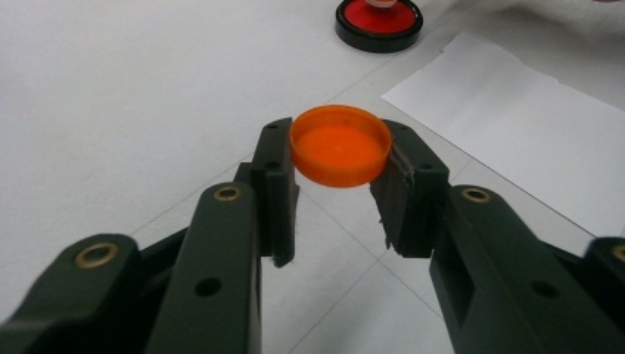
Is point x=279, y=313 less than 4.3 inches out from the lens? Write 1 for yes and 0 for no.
0
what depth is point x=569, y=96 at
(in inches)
Approximately 8.6 inches
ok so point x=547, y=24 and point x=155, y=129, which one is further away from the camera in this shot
Point x=547, y=24
